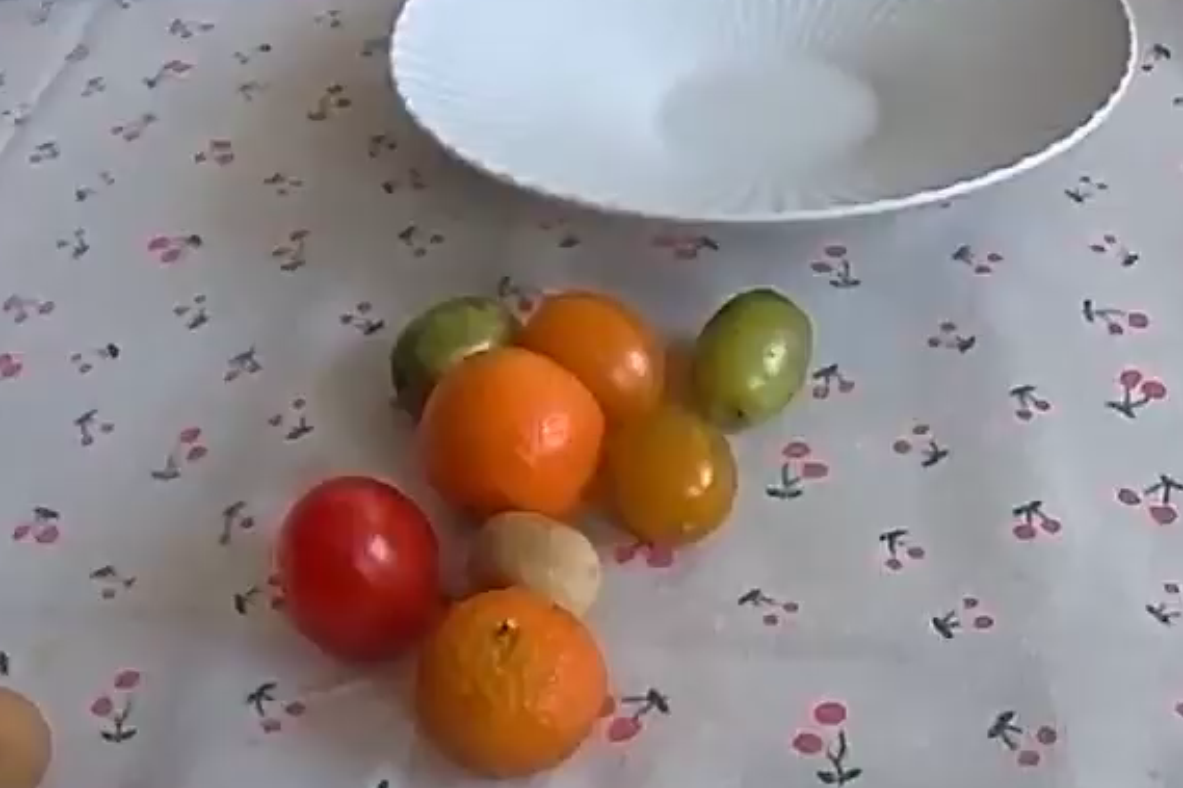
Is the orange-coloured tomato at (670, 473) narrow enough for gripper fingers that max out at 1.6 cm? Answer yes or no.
No

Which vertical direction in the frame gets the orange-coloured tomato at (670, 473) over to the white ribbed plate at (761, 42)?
Up

